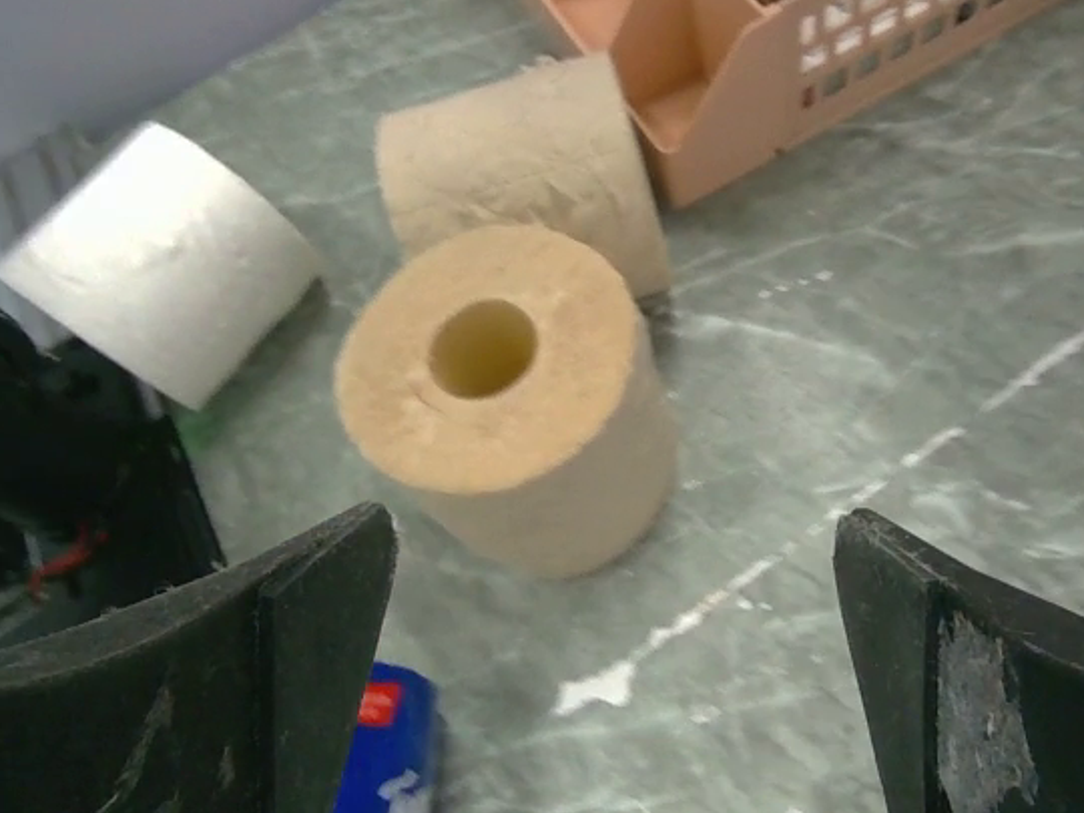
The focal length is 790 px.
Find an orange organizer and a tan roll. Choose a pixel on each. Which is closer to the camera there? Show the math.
Orange organizer: pixel (743, 51), depth ≈ 35.8 cm
Tan roll: pixel (490, 344), depth ≈ 30.4 cm
Comparison: 30.4 < 35.8
Answer: tan roll
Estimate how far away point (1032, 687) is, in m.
0.073
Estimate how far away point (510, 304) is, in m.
0.288
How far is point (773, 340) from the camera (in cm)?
38.4
